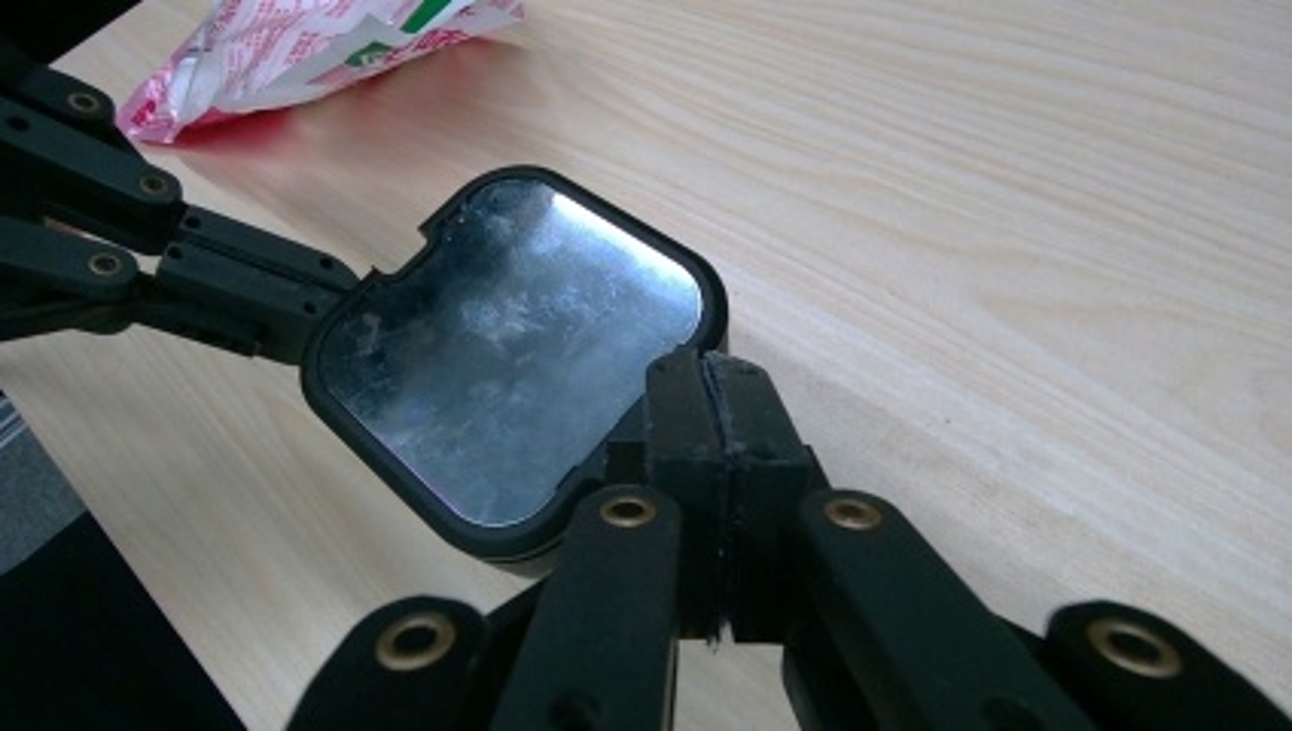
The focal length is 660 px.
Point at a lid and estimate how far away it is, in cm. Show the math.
Location: (510, 357)
Endpoints: (388, 482), (644, 226)
Size in the image = sqrt((644 - 388)^2 + (482 - 226)^2) = 362 px
Physical size ≈ 7.4 cm
Distance = focal length * physical size / size in the image = 660 * 7.4 / 362 = 13.5 cm
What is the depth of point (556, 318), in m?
0.137
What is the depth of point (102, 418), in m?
0.256
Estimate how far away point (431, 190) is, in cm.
28.5
